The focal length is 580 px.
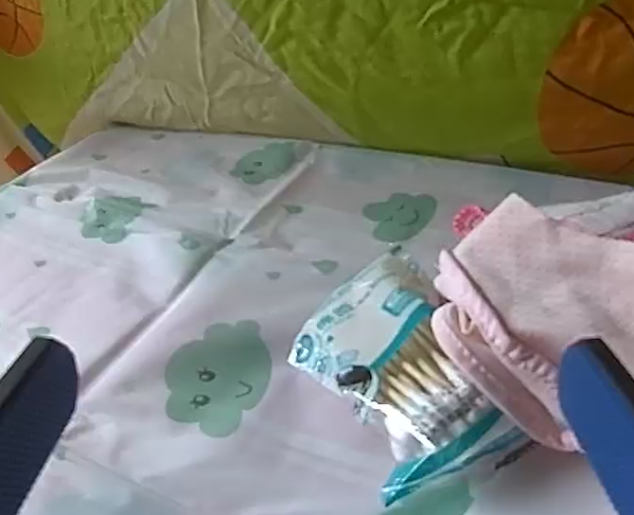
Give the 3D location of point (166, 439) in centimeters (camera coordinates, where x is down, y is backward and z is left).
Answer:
(7.2, -21.4, 5.8)

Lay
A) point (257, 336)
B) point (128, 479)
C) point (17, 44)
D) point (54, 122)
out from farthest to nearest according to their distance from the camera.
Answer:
point (54, 122) > point (17, 44) > point (257, 336) > point (128, 479)

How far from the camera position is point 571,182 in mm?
390

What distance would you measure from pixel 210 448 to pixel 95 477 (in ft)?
0.151

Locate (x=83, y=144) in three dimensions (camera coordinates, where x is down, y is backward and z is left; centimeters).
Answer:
(-9.5, -47.0, 20.5)

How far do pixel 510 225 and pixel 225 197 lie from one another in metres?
0.233

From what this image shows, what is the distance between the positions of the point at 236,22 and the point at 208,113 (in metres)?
0.093

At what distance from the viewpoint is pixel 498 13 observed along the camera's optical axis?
1.071 feet

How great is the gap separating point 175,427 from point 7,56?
18.82 inches

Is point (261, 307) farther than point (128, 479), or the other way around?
point (261, 307)

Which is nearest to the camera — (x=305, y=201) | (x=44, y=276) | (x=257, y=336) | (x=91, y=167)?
(x=257, y=336)

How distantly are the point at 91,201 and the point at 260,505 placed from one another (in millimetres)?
266

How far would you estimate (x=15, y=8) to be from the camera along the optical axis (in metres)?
0.465

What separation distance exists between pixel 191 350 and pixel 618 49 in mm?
304

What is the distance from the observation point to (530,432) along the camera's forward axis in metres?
0.164

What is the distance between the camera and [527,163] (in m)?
0.398

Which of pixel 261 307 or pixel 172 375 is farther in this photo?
pixel 261 307

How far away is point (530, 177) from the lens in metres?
0.397

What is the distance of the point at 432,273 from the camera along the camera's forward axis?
0.311 meters

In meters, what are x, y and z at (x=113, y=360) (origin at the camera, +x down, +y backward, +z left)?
(0.049, -0.250, 0.092)

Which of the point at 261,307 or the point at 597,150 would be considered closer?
the point at 261,307

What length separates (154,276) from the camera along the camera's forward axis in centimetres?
30.6

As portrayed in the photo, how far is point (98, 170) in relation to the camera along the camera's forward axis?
1.375 ft
